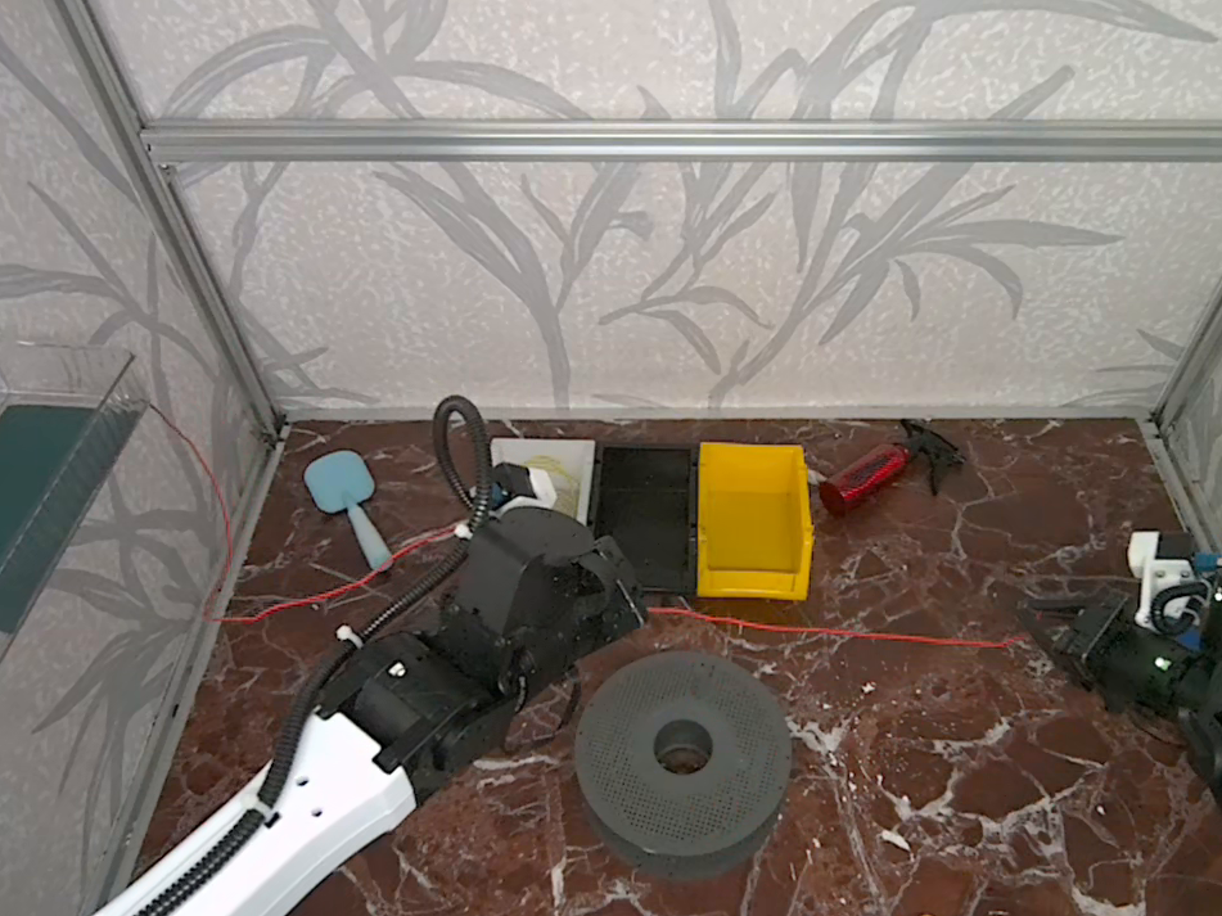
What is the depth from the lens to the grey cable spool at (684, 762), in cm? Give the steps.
Actual size ≈ 20.9 cm
Edges: (603, 681), (764, 842)
Size in the image = √((764 - 603)² + (842 - 681)²) = 228 px
Focal length ≈ 950 px
Depth = focal length × actual size / size in the image = 950 × 20.9 / 228 = 87.1 cm
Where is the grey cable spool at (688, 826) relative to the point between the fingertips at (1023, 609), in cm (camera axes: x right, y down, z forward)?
-29.1, 19.0, 0.5
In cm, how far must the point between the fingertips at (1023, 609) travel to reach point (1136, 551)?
10.3
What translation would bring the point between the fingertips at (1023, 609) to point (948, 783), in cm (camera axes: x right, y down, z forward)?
-3.6, 18.1, 10.1
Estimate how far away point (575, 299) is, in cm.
115.0
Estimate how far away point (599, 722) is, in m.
0.896
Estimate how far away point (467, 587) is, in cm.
54.2
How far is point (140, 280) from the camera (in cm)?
100.4
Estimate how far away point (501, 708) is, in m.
0.531
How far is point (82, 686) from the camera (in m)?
0.910
